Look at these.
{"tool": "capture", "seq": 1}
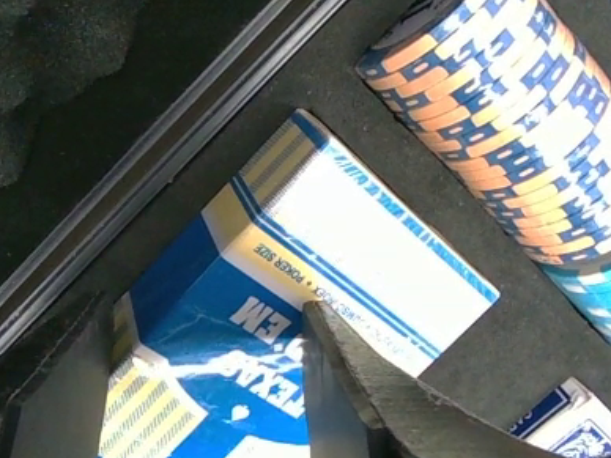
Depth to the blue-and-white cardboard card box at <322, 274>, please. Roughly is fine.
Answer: 6 inches.
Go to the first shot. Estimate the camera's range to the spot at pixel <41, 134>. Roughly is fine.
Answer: 6 inches.
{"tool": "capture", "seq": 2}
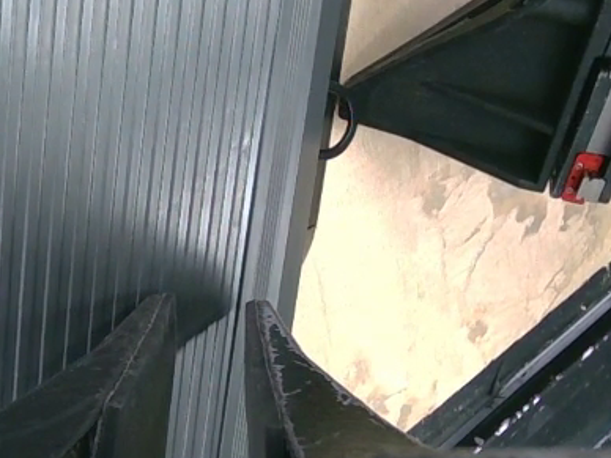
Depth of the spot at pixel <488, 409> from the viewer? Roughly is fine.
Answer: 15 inches.
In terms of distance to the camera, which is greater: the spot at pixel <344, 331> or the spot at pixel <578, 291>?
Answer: The spot at pixel <578, 291>.
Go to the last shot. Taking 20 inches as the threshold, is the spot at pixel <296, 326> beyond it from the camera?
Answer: No.
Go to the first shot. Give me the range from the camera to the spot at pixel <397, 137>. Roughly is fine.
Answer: 6 inches.
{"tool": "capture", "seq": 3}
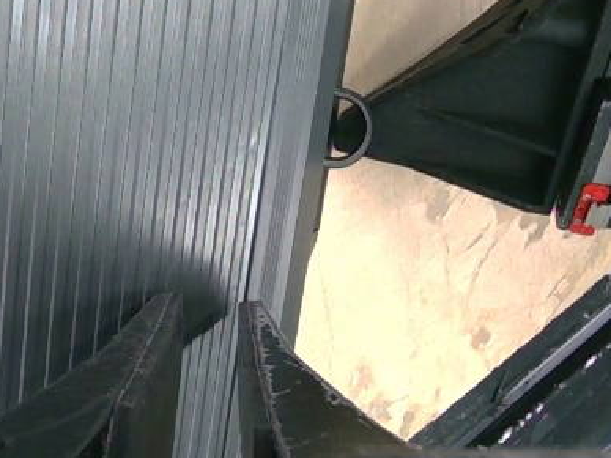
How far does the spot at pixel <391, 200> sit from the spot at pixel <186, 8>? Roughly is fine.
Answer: 7 inches.
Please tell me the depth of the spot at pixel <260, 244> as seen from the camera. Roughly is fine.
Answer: 6 inches.
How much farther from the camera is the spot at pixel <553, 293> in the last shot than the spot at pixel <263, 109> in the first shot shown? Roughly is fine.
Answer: 9 inches.
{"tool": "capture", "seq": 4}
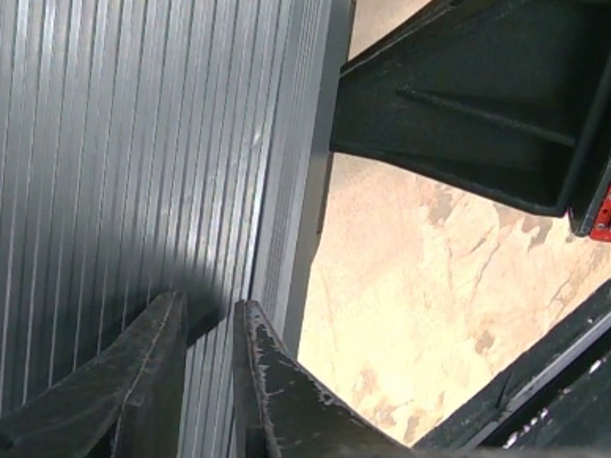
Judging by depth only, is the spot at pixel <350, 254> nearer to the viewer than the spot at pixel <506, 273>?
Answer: Yes.
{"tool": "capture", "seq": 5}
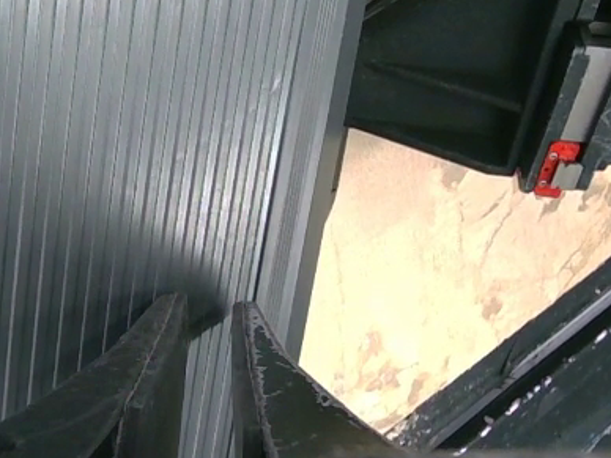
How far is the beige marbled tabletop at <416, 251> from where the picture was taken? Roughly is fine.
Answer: 13 inches.
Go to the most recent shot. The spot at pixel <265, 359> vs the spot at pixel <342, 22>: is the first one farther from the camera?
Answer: No.
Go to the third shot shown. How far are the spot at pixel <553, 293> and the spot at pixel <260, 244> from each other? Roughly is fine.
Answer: 10 inches.
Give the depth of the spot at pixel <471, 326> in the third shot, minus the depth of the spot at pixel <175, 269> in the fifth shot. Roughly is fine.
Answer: 8 inches.
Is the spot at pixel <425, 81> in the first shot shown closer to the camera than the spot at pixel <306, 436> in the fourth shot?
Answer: No.
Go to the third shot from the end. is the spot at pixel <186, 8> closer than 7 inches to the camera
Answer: Yes.
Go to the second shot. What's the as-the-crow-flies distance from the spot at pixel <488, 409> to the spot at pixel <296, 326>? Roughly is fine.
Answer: 6 inches.
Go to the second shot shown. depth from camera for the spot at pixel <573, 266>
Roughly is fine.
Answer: 15 inches.
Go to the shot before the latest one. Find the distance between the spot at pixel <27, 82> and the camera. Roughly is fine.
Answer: 5 inches.
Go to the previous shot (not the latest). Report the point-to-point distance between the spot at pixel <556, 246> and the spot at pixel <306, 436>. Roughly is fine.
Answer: 13 inches.
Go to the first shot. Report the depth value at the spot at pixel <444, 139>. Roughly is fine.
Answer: 6 inches.
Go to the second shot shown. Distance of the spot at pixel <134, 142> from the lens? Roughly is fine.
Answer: 5 inches.
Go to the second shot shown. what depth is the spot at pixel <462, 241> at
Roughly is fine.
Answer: 13 inches.
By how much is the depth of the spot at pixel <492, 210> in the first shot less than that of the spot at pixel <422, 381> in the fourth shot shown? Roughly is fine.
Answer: 7 inches.
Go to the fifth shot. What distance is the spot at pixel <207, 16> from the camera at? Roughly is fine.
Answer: 5 inches.
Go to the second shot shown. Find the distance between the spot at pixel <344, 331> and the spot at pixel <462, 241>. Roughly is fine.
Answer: 3 inches.
